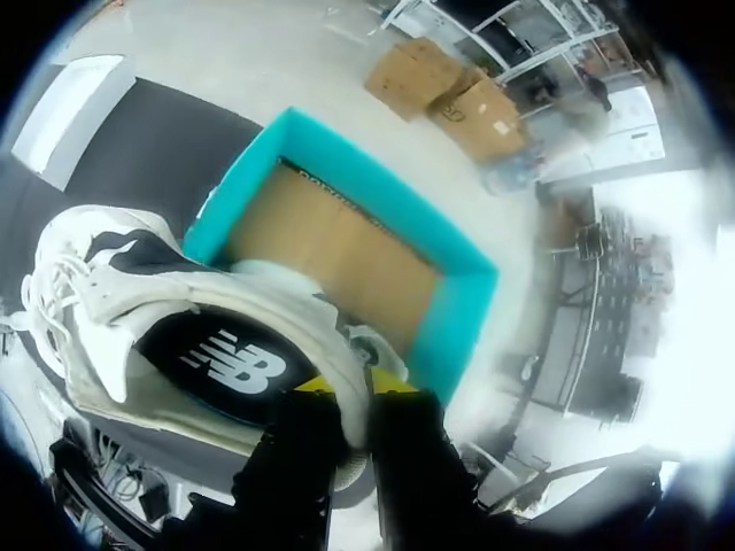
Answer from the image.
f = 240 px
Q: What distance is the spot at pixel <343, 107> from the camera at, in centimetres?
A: 122.9cm
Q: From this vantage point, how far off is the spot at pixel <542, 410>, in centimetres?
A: 166.0cm
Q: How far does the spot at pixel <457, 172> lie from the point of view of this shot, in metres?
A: 1.566m
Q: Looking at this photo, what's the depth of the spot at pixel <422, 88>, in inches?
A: 43.4in
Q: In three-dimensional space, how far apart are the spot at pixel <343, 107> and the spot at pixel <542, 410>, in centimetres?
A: 312.1cm
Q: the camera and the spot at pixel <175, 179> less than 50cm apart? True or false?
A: true
